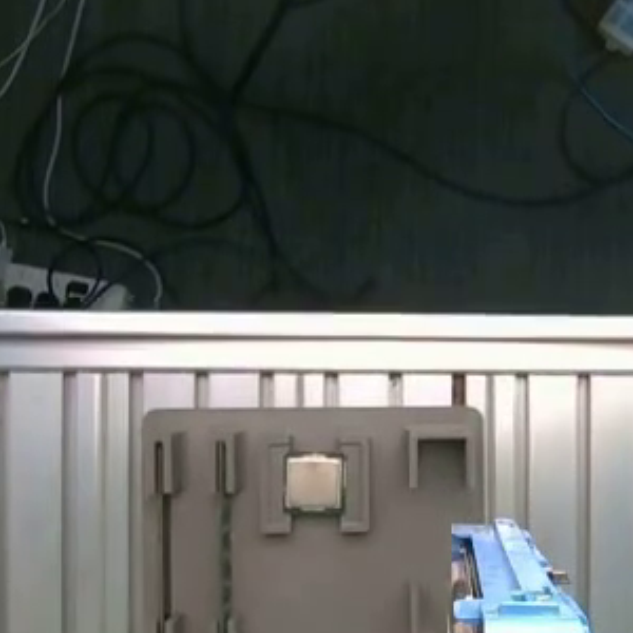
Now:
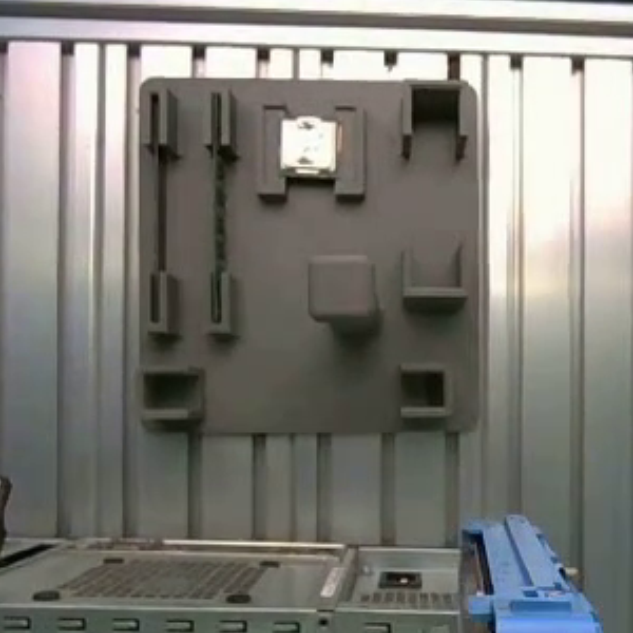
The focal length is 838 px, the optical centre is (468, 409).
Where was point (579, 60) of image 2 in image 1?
[584, 375]
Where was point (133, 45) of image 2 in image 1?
[136, 372]
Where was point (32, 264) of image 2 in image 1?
[36, 602]
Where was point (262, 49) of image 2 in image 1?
[266, 373]
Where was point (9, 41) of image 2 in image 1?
[10, 370]
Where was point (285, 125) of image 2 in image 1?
[291, 463]
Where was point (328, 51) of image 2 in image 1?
[331, 374]
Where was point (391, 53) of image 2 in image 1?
[395, 375]
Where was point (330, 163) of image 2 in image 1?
[335, 500]
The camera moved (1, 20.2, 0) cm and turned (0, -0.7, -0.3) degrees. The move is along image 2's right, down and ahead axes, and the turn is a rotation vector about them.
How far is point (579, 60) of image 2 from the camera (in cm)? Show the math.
In image 1: (584, 375)
Lens distortion: small
With the camera's turn undone = (584, 375) rotated by (0, 0.7, 0.3) degrees = (595, 376)
Disparity in y = 376 - 60 = 316 px
Pixels from centre = 376 - 409 = -33 px
Depth = (focal length * move down - pixels from centre * move ahead) / disparity = (838 * 20.2 - (-33) * 0) / 316 = (16927.6 - 0) / 316 = 16927.6 / 316 = 53.6 cm
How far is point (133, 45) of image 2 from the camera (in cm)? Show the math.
In image 1: (136, 372)
Lens distortion: small
With the camera's turn undone = (136, 372) rotated by (0, 0.7, 0.3) degrees = (148, 370)
Disparity in y = 370 - 45 = 325 px
Pixels from centre = 370 - 409 = -39 px
Depth = (focal length * move down - pixels from centre * move ahead) / disparity = (838 * 20.2 - (-39) * 0) / 325 = (16927.6 - 0) / 325 = 16927.6 / 325 = 52.1 cm
